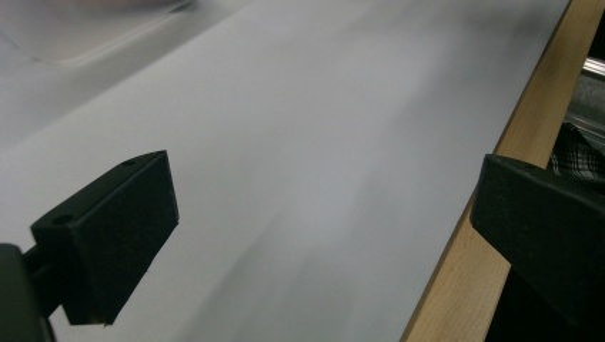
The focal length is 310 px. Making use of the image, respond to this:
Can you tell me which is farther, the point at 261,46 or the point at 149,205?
the point at 261,46

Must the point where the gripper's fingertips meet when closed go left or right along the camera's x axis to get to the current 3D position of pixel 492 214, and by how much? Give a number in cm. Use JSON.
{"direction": "right", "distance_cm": 4.3}

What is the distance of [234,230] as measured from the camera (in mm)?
142

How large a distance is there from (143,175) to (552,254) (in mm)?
94

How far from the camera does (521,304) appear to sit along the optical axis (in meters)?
0.137

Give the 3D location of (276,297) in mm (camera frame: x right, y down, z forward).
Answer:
(-11, 51, 126)

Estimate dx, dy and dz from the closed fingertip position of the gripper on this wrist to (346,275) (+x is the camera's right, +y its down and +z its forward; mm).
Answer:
(9, 43, 21)

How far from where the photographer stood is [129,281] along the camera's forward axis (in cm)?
6.6

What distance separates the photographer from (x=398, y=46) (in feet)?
0.758

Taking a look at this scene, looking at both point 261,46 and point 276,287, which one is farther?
point 261,46

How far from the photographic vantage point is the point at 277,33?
23.4 centimetres

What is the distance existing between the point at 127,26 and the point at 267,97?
116mm

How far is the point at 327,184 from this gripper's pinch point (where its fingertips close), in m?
0.047

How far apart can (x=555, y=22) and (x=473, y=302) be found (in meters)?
0.267

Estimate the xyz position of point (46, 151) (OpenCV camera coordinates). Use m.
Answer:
(-0.137, -0.010, 0.164)

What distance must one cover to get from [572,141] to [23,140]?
0.437 metres

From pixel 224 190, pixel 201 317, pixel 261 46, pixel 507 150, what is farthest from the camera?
pixel 261 46

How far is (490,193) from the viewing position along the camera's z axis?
3.41 inches

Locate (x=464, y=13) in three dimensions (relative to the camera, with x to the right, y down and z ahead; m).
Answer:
(0.138, -0.135, 0.263)

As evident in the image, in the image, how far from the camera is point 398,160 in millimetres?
170

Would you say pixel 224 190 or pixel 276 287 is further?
pixel 224 190

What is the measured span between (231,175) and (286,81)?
0.261 ft

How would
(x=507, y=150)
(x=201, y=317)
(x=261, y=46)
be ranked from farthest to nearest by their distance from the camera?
(x=261, y=46) > (x=507, y=150) > (x=201, y=317)

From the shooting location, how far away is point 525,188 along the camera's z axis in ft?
0.246

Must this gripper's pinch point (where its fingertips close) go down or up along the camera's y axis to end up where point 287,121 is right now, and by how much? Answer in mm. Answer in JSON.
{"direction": "up", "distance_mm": 31}

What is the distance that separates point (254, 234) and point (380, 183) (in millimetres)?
69

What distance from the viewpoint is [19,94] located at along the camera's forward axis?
7.41 inches
